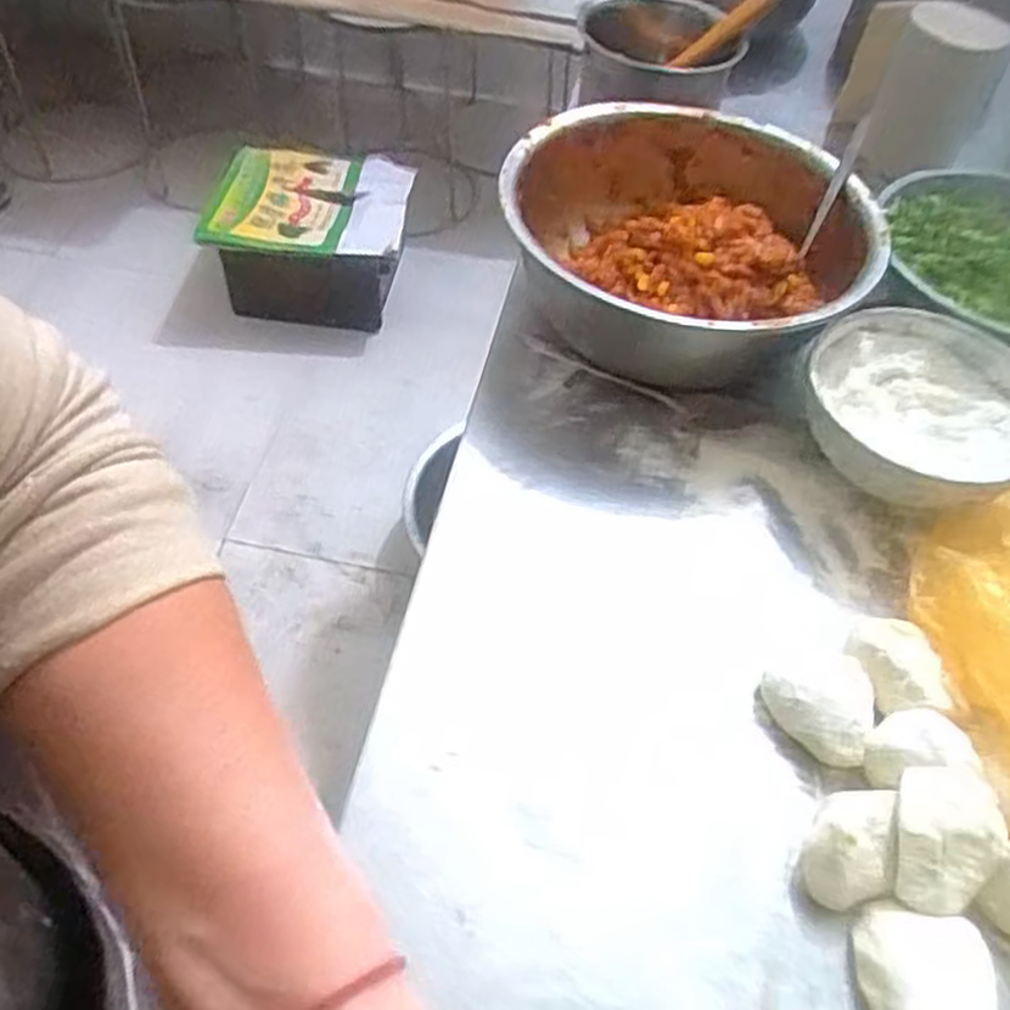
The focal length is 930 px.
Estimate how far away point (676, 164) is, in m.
0.592
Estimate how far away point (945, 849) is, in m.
0.391
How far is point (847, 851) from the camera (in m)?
0.397
